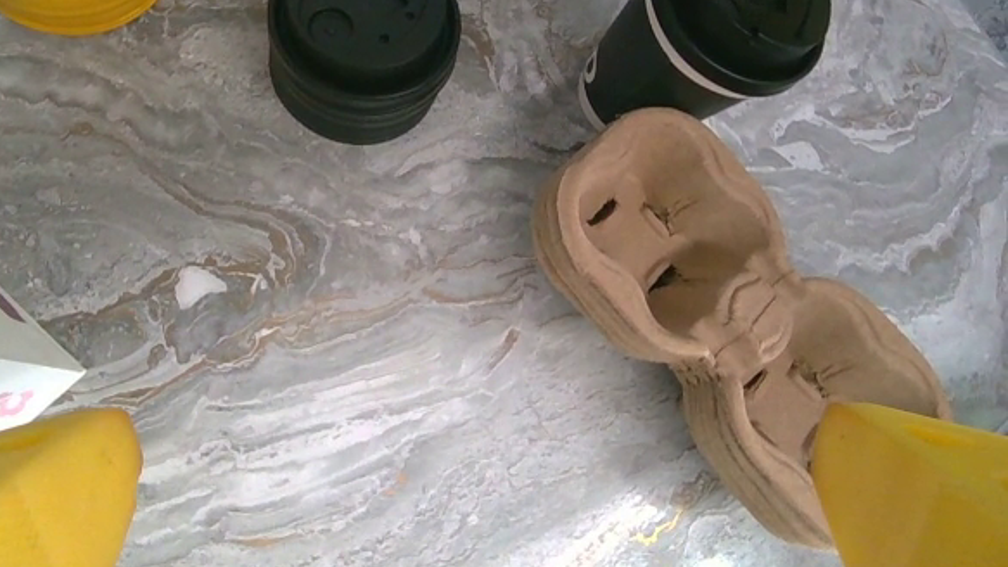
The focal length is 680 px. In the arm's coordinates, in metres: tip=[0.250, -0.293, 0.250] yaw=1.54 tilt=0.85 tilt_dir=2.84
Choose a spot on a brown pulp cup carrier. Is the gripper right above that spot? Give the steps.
Brown pulp cup carrier: at (659, 237)
Spot straight below the gripper: (319, 445)
Error right in the picture ≈ 0.161 m
Error up in the picture ≈ 0.101 m
Picture right, in the arm's axes = (cos(yaw), sin(yaw)) = (cos(1.54), sin(1.54)) = (0.031, 1.000)
Picture up, in the arm's axes = (-sin(yaw), cos(yaw)) = (-1.000, 0.031)
Move = error right × picture right + error up × picture up = 0.161 × (0.031, 1.000) + 0.101 × (-1.000, 0.031) = (-0.096, 0.164) m
Target = tip + move = (0.250, -0.293) + (-0.096, 0.164) = (0.154, -0.129) m
Length of the move = √((-0.096)² + 0.164²) = 0.190 m
Lined up (within 0.02 m)? 0.190 ≥ 0.02, so no
